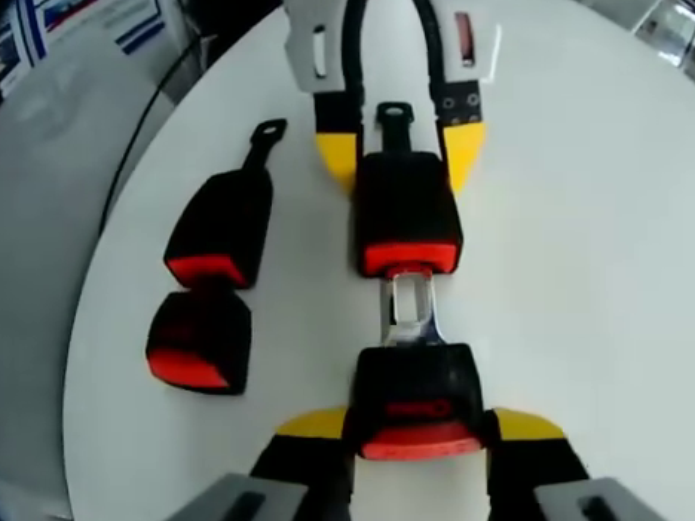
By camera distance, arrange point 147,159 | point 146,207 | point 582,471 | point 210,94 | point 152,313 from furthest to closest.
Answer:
1. point 210,94
2. point 147,159
3. point 146,207
4. point 152,313
5. point 582,471

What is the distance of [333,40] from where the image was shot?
0.12 meters

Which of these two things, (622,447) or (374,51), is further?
(374,51)

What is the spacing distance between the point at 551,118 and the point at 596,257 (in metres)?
0.15

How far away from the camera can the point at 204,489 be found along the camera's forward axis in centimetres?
11.2

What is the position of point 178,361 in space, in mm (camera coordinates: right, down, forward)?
(-76, 42, 119)

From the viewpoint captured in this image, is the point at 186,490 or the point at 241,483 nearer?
the point at 241,483

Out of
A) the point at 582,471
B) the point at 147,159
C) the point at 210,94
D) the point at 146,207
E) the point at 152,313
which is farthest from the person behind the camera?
the point at 210,94

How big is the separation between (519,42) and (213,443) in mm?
558

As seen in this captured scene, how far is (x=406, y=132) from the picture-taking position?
0.684ft

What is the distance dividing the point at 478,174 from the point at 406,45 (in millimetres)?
250

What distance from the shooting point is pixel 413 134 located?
0.709 feet

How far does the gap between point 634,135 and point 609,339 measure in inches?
9.99

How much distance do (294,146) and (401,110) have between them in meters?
0.09

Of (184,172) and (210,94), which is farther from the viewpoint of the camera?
(210,94)

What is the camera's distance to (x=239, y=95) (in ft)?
0.95

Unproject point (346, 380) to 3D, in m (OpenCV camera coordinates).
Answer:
(-0.002, 0.053, 0.134)

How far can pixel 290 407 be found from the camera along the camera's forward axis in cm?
13.1

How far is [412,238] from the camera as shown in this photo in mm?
134

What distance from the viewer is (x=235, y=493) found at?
55 millimetres

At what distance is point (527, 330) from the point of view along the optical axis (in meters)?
0.13

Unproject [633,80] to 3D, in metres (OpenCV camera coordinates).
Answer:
(0.446, -0.314, 0.288)

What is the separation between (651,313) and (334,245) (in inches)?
7.74
